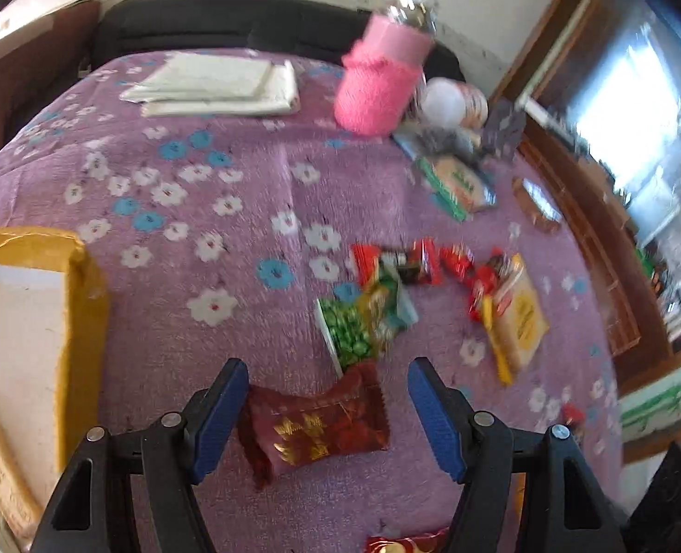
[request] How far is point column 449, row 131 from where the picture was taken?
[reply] It's roughly 31.8cm from the lens.
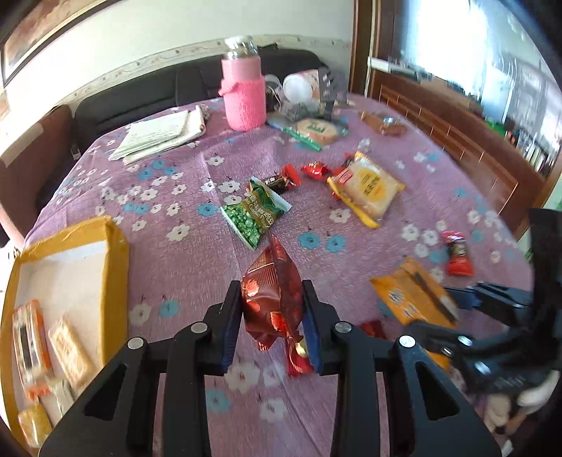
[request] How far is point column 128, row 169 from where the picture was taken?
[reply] It's roughly 27.3cm from the lens.
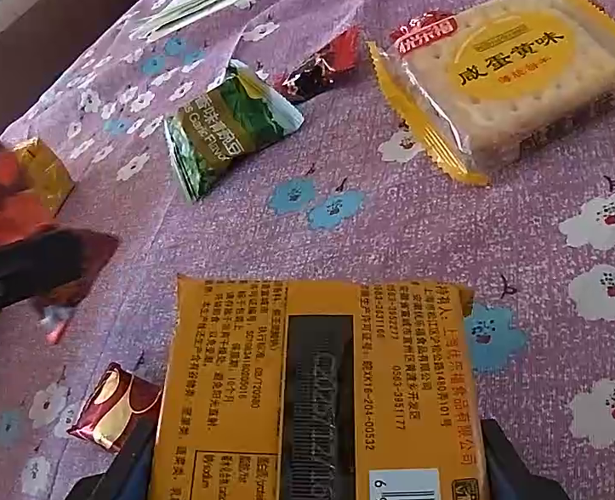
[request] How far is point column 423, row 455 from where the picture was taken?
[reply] It's roughly 9.6cm from the lens.
